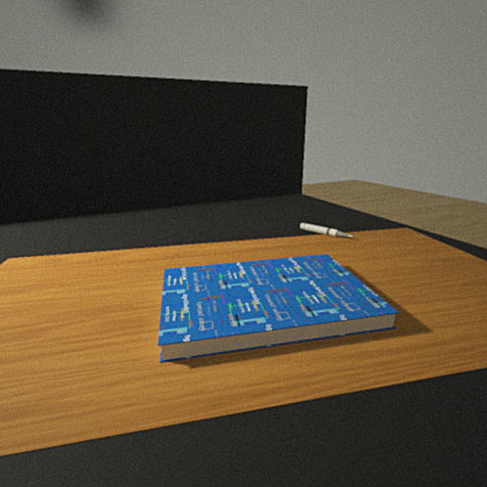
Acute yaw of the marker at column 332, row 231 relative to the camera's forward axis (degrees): 49
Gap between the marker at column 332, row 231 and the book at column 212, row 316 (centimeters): 12.5
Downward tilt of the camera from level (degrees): 20
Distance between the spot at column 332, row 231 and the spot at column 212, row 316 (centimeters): 32.8
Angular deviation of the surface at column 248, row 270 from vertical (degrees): 90
